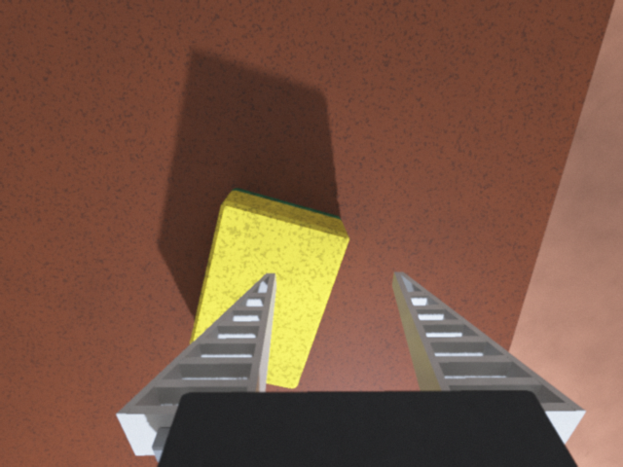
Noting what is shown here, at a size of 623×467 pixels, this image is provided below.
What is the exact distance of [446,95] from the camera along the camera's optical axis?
0.19 metres

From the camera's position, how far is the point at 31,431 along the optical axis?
254mm

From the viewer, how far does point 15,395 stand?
9.55 inches

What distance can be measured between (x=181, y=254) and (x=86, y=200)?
0.196 feet

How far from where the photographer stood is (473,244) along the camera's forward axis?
0.22m

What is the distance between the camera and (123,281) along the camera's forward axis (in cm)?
21.9

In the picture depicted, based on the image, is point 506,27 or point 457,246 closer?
point 506,27

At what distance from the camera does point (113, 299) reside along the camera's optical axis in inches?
8.75

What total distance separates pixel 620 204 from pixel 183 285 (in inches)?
10.82

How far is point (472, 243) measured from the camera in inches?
8.75

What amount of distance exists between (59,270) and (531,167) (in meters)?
0.29

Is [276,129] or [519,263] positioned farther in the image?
[519,263]

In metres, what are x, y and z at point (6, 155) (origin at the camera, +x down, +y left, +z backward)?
(-0.042, 0.164, -0.191)

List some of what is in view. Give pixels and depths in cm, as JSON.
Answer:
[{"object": "sponge", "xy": [281, 249], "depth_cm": 18.0}]

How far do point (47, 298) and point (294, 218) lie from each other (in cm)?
16.7

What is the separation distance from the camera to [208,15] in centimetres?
17.4

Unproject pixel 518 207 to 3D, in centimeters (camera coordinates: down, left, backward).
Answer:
(-1.6, -12.6, -21.6)

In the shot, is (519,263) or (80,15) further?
(519,263)
